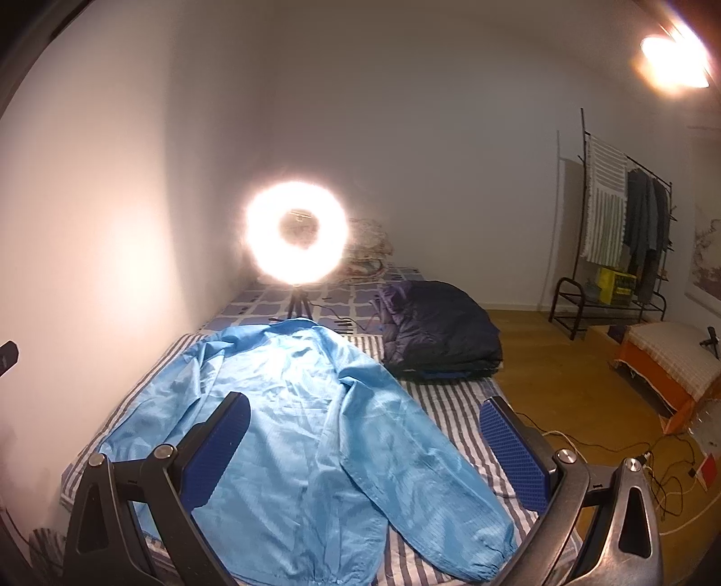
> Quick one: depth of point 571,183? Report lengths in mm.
Looks like 1652 mm.
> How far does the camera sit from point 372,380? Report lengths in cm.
63.4 cm.
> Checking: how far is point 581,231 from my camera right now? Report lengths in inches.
It's roughly 57.2 in from the lens.
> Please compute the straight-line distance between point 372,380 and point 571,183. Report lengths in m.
Best guess: 2.367 m.
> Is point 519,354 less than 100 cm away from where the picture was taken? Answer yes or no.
no
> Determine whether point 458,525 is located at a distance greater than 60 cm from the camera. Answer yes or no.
no
